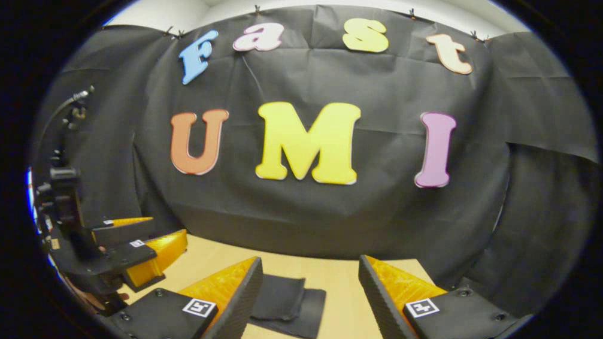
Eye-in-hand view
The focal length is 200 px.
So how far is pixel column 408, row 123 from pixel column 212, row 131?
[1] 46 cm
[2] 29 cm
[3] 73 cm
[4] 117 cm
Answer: 3
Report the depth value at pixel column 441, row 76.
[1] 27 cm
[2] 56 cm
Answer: 2
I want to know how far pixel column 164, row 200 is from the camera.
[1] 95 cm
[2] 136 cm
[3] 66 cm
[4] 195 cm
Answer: 3
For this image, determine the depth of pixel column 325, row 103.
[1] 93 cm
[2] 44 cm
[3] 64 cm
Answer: 3
